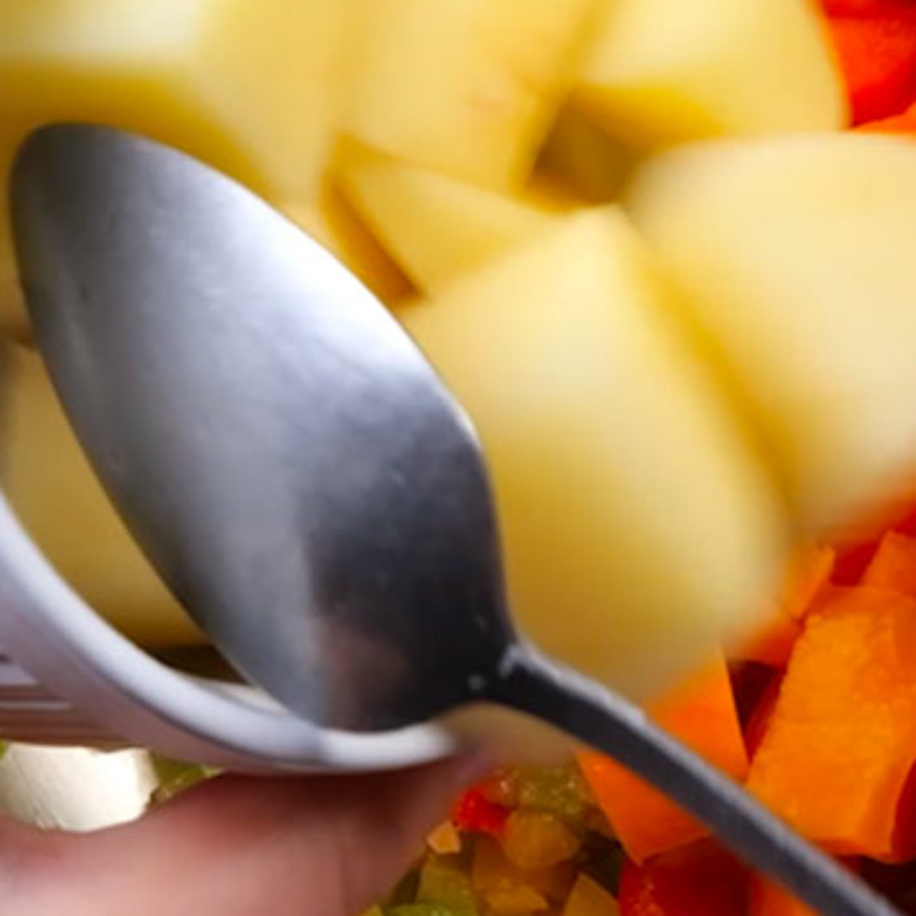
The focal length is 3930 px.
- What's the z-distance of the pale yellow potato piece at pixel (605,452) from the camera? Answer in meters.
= 0.359
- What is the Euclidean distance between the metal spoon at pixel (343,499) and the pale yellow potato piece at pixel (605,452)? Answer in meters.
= 0.026
